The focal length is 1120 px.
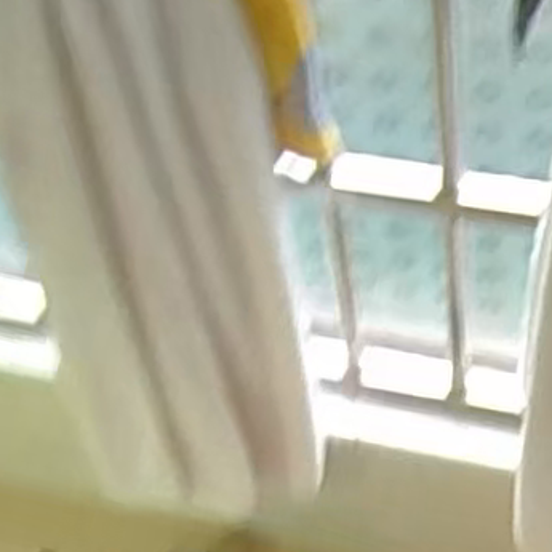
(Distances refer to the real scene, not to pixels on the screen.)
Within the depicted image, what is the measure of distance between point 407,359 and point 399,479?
0.135 m

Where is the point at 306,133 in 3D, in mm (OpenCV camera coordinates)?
(26, -123, 964)

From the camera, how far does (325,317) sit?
4.391ft

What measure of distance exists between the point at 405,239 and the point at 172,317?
0.295 m

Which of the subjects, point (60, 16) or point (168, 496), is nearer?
point (60, 16)

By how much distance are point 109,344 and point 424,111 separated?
0.374 metres

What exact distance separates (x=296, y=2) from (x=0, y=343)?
0.707m

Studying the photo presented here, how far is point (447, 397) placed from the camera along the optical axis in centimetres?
122.2

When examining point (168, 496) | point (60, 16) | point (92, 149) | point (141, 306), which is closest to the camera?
point (60, 16)

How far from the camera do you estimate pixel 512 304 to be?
4.045ft

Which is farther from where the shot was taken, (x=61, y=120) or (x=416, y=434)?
(x=416, y=434)

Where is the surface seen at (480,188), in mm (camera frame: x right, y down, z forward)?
(182, -78, 982)

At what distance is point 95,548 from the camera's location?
167.0 centimetres

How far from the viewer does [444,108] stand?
3.342 feet

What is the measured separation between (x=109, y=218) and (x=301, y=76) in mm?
206

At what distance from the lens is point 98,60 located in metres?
0.872

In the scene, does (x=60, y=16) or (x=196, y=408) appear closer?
(x=60, y=16)

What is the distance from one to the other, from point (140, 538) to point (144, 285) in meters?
0.701

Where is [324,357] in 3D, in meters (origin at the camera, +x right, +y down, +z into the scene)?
(0.059, 0.098, 1.355)

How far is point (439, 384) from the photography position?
1259mm

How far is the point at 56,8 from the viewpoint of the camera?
834mm

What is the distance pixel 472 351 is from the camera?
129.6cm

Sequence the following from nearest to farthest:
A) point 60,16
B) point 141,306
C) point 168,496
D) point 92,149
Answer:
point 60,16 < point 92,149 < point 141,306 < point 168,496
